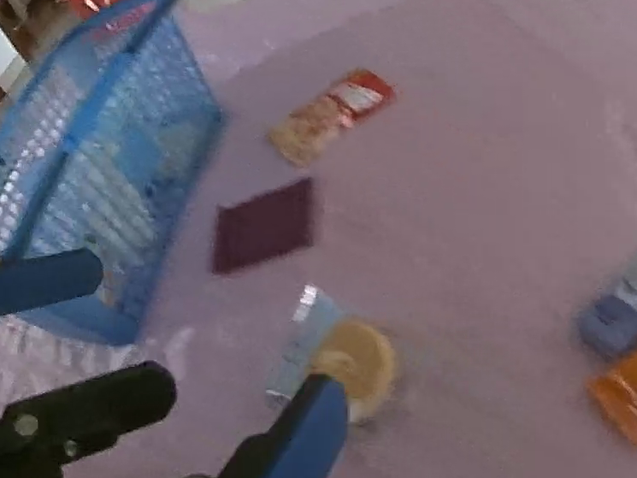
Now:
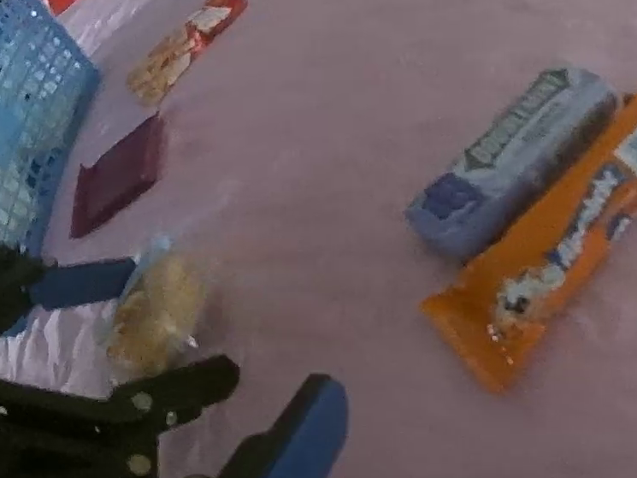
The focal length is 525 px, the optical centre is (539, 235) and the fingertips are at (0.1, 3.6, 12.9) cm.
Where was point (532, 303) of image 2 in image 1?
out of view
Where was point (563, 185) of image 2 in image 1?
out of view
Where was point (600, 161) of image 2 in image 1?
out of view
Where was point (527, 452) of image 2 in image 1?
out of view
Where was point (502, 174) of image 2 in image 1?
out of view
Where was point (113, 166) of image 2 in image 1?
[263, 217]
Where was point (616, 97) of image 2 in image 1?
out of view
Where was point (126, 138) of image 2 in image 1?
[274, 192]
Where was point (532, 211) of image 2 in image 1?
out of view
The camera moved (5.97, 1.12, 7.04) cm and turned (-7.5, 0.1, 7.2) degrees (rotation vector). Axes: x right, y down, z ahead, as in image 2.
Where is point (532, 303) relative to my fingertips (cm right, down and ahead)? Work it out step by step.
Match in image 1: out of view, so can't triangulate
Depth ≈ 13.5 cm
Right of the camera = (x − centre x) × depth ÷ focal length = (532 − 539) × 13.5 ÷ 525 = -0.2 cm
Down from the camera = (y − centre y) × depth ÷ focal length = (303 − 235) × 13.5 ÷ 525 = 1.7 cm
Offset = (right, down, depth) − fingertips = (-0.2, 1.7, 13.5) − (0.1, 3.6, 12.9) = (-0.3, -1.9, 0.6) cm
Between the fingers? maybe
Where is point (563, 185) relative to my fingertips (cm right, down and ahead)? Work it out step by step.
Match in image 1: out of view, so can't triangulate
Depth ≈ 14.3 cm
Right of the camera = (x − centre x) × depth ÷ focal length = (563 − 539) × 14.3 ÷ 525 = 0.7 cm
Down from the camera = (y − centre y) × depth ÷ focal length = (185 − 235) × 14.3 ÷ 525 = -1.4 cm
Offset = (right, down, depth) − fingertips = (0.7, -1.4, 14.3) − (0.1, 3.6, 12.9) = (0.6, -5.0, 1.4) cm
Between the fingers? no
